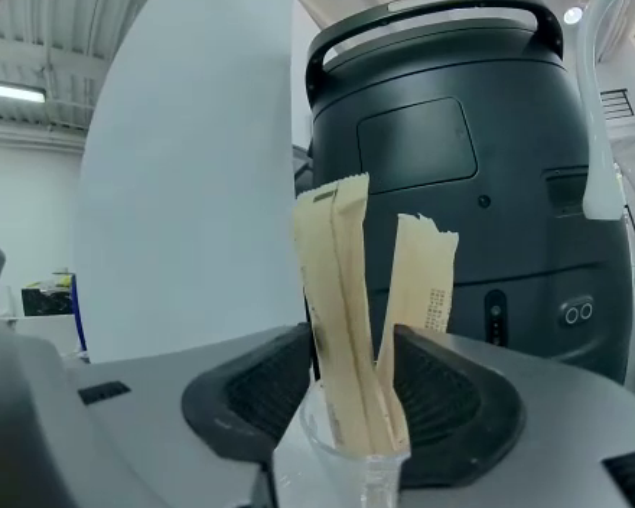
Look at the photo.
Input: distance camera point (458, 143)
Output: about 0.220 meters
Input: distance camera point (191, 88)
Output: about 0.181 meters
Input: distance camera point (231, 296)
Output: about 0.226 meters
Input: distance camera point (468, 211)
Output: about 0.223 meters
Input: distance camera point (416, 134)
Output: about 0.245 meters
